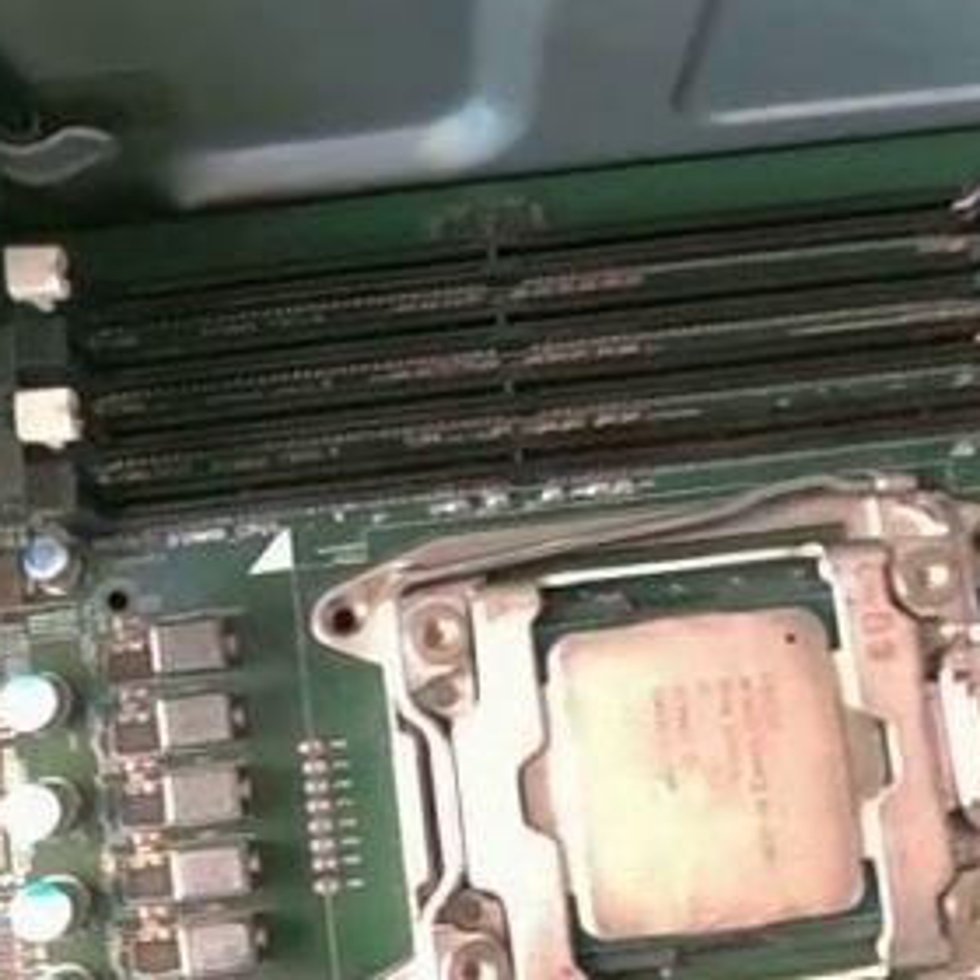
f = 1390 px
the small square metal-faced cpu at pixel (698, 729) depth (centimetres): 18.9
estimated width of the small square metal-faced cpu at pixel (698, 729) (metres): 0.041
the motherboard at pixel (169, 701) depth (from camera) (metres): 0.191
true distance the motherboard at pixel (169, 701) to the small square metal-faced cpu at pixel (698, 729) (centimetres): 7.2
